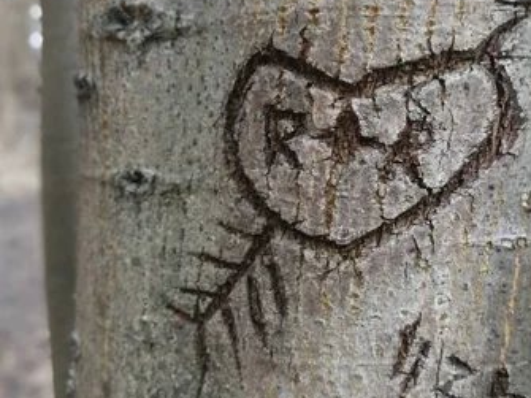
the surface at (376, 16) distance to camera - 556mm
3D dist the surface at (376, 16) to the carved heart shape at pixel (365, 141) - 62mm
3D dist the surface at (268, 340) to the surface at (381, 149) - 112mm
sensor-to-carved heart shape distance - 562mm
